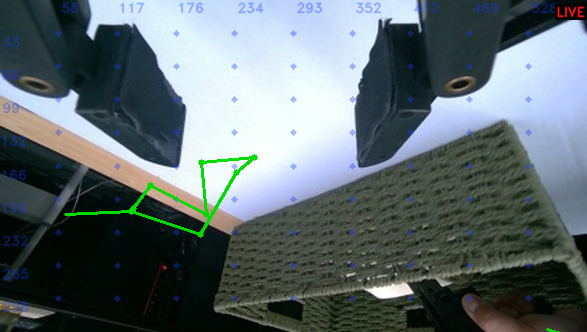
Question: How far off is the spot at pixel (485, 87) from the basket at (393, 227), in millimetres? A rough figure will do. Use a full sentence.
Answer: As the crow flies, the basket at (393, 227) to the spot at pixel (485, 87) is 137 mm.

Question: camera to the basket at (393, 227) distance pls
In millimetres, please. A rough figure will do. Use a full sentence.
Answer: Seen from the camera, the basket at (393, 227) lies at a depth of 274 mm.

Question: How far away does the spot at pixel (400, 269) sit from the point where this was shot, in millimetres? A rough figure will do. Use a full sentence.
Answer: The estimated depth of the spot at pixel (400, 269) from the camera is 250 mm.

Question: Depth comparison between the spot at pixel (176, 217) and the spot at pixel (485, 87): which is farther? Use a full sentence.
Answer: Ranking the spot at pixel (176, 217) and the spot at pixel (485, 87) by depth, the farther comes out as the spot at pixel (176, 217).

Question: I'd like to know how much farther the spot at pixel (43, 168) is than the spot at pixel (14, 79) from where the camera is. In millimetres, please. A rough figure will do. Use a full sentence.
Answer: Depth-wise, the spot at pixel (43, 168) exceeds the spot at pixel (14, 79) by 1565 mm.

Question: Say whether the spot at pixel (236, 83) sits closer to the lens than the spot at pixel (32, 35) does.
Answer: No.

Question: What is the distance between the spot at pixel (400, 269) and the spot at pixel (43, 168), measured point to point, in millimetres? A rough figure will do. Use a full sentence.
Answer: In the real scene, the spot at pixel (400, 269) and the spot at pixel (43, 168) are separated by 2002 mm, point to point.

